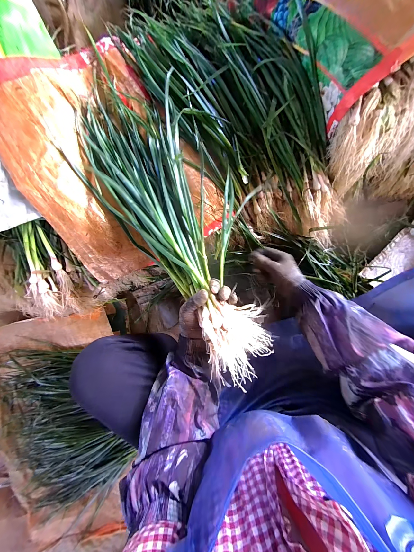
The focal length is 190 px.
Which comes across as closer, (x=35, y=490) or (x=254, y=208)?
(x=254, y=208)

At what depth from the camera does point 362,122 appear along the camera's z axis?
1.139 ft

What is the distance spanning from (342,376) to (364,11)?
2.033 ft

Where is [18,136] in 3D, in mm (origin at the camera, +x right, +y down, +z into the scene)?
(-391, -289, 396)

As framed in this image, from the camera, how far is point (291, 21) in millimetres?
392

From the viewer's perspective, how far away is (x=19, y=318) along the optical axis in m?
0.721

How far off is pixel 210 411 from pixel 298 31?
2.479ft

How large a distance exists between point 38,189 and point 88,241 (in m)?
0.135

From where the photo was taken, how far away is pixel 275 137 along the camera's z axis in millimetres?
427

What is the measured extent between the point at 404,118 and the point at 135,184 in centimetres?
53.3

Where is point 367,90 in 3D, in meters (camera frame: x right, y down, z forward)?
(0.285, -0.329, 0.339)

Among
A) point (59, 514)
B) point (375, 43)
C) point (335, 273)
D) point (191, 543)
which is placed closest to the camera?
point (191, 543)

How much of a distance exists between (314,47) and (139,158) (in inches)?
16.15

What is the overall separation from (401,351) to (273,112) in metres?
0.509

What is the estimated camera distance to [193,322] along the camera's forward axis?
34.1 centimetres

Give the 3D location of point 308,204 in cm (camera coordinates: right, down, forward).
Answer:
(23.4, -16.4, 44.1)

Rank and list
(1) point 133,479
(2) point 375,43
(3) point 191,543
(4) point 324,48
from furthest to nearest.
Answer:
(4) point 324,48 > (2) point 375,43 > (1) point 133,479 > (3) point 191,543

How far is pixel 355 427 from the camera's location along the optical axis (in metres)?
0.292

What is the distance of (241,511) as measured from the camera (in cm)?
18.7

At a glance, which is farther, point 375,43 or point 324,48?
point 324,48

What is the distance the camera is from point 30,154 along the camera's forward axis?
0.396 metres

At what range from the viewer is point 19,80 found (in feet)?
1.337

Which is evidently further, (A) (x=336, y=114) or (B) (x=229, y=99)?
(B) (x=229, y=99)
